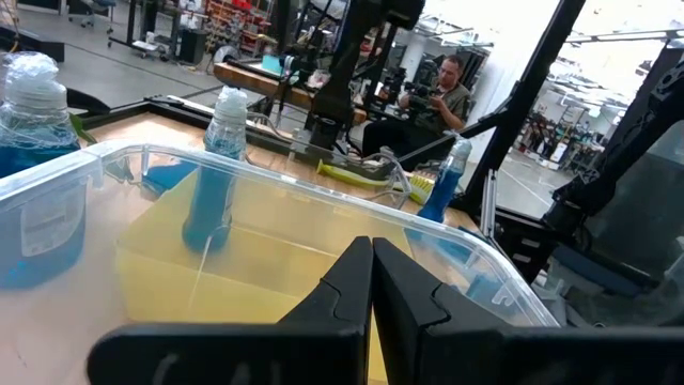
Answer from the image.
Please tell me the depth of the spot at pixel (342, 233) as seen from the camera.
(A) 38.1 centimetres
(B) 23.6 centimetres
B
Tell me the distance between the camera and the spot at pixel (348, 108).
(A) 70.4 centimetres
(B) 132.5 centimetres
A
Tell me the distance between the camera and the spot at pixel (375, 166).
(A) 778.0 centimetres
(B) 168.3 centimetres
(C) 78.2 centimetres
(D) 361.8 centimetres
C
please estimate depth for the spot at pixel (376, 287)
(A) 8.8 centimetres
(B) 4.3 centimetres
A
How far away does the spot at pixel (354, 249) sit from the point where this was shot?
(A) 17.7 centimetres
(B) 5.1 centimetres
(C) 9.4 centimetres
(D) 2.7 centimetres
C
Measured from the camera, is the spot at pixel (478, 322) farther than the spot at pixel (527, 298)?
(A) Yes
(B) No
B
